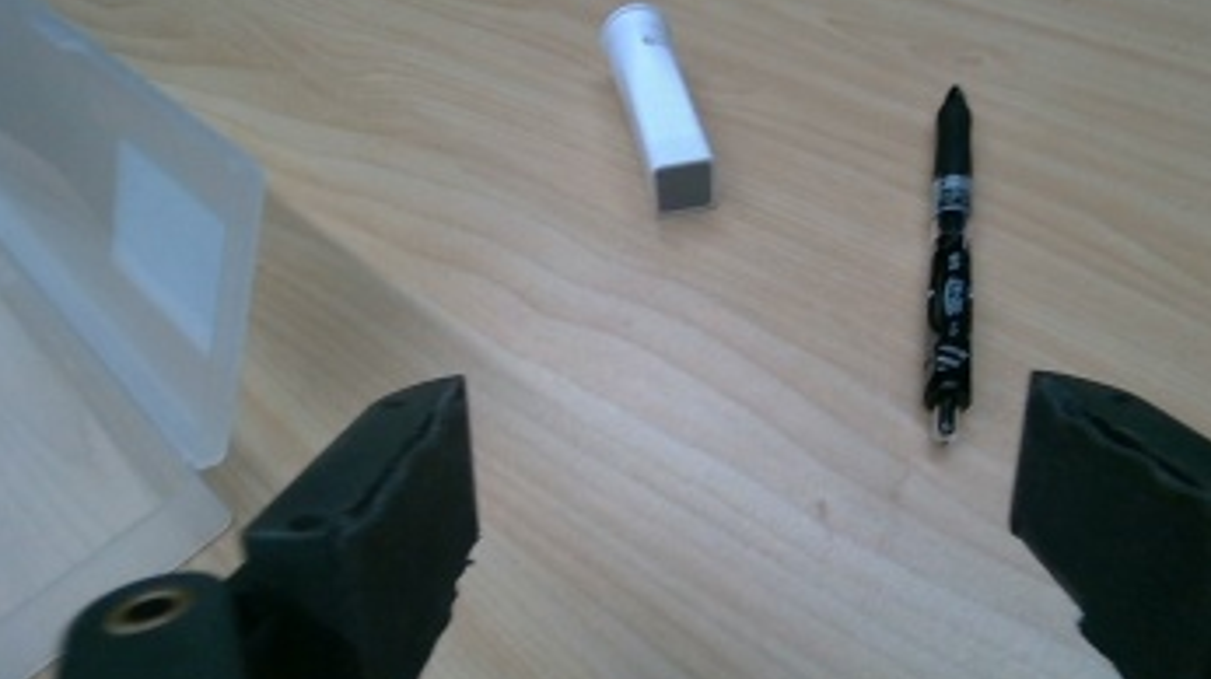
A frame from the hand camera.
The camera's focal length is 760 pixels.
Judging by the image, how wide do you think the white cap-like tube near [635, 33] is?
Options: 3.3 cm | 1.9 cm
1.9 cm
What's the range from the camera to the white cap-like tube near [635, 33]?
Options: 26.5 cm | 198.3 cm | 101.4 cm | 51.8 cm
26.5 cm
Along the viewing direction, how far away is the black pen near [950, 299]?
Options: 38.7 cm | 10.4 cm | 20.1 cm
20.1 cm
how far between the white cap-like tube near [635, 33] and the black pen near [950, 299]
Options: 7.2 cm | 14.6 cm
14.6 cm
